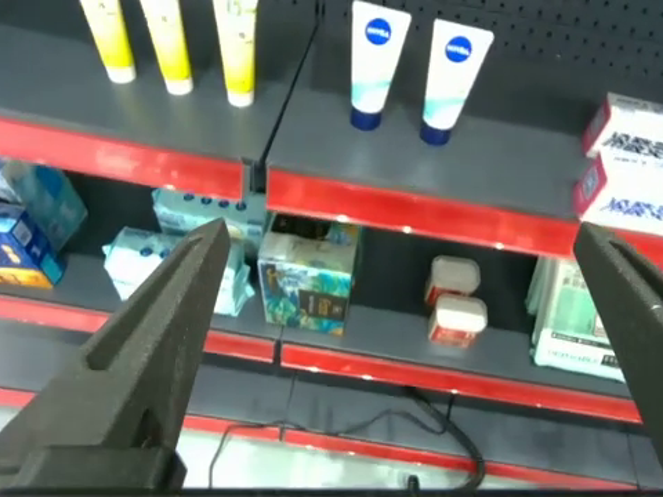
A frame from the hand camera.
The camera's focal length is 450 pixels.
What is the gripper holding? The gripper isn't holding anything; its jaws are open and empty.
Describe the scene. An open black gripper faces dark store-style shelves with red front edges. Tubes and boxes stand on the top shelf, while packs, boxes and small containers sit on the shelf below. A black cable lies across the lower part of the shelving.
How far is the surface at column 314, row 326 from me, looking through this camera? 29.7 inches
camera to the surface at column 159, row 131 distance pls 17.9 inches
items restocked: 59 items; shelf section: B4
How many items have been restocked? 59 items have been restocked.
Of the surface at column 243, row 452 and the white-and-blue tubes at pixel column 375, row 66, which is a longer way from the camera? the surface at column 243, row 452
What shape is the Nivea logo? The Nivea logo is a round blue circle.
